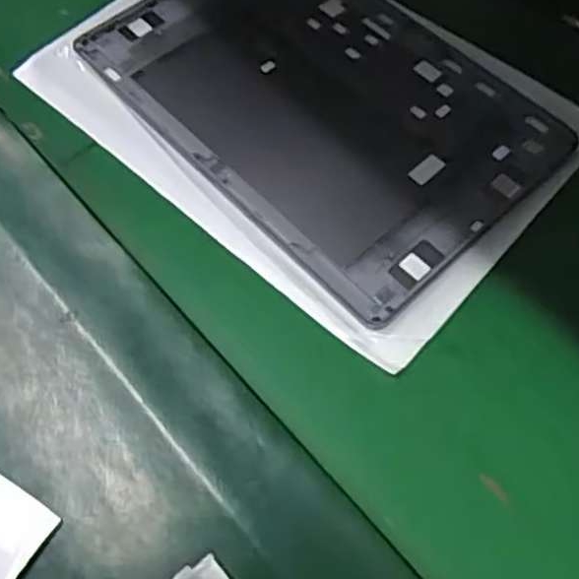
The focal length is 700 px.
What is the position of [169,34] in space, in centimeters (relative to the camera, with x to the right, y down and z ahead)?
(-8.0, -17.0, 46.2)

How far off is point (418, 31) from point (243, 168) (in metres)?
0.16

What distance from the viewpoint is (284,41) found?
46.2 centimetres

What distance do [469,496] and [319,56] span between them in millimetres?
292

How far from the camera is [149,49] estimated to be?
0.46 metres

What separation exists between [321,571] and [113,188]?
236 mm

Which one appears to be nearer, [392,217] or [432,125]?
[392,217]

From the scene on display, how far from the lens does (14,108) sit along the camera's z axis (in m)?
0.43

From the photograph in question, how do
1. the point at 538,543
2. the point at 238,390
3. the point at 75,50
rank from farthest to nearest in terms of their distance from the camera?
the point at 75,50 → the point at 238,390 → the point at 538,543

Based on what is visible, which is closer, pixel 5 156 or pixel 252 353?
pixel 252 353

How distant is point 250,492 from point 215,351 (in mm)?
71

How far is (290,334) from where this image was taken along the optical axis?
1.136 ft

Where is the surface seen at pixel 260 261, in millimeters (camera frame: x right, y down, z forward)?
(-15, -15, 370)

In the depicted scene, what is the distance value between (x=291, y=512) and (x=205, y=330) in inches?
3.84

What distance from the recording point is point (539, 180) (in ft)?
1.25

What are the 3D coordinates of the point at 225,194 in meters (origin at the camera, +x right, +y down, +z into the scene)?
(-0.036, -0.053, 0.389)

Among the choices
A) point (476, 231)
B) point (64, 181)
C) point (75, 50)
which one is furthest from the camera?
point (75, 50)

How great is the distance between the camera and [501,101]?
41.7 cm

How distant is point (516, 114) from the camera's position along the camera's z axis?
1.343 ft

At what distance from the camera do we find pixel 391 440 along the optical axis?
316mm

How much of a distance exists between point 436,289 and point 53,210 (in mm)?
214

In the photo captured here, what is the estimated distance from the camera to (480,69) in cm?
43.5

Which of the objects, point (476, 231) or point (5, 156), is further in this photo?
point (5, 156)
